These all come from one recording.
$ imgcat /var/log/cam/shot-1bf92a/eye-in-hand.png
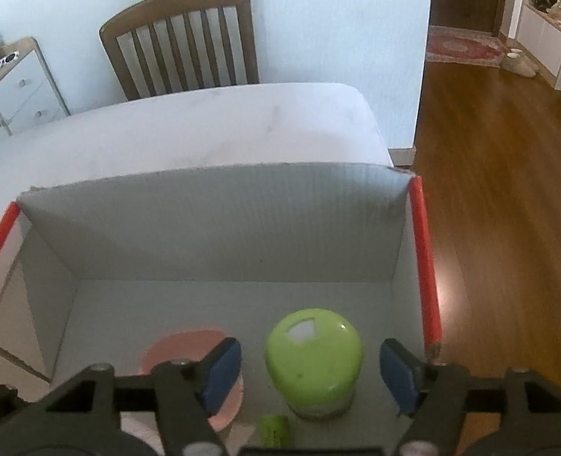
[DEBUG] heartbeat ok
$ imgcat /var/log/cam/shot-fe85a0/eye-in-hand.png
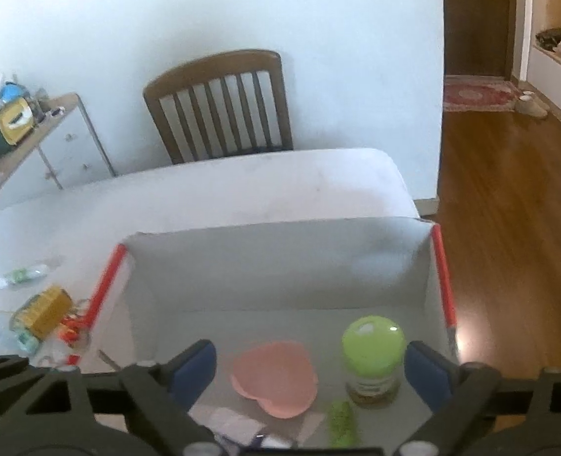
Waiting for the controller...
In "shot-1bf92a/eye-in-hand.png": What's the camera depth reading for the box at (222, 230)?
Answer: Roughly 23.7cm.
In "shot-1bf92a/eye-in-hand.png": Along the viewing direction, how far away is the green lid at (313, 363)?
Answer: 14.5cm, roughly.
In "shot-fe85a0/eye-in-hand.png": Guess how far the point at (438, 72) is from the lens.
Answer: Roughly 107.4cm.
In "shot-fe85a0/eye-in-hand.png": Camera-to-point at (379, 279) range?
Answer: 31.5cm from the camera.
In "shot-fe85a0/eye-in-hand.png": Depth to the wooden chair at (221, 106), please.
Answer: About 120.9cm from the camera.
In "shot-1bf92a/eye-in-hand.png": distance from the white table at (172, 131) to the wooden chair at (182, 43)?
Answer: It comes to 77.8cm.
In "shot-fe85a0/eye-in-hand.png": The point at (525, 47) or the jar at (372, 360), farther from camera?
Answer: The point at (525, 47), by depth.
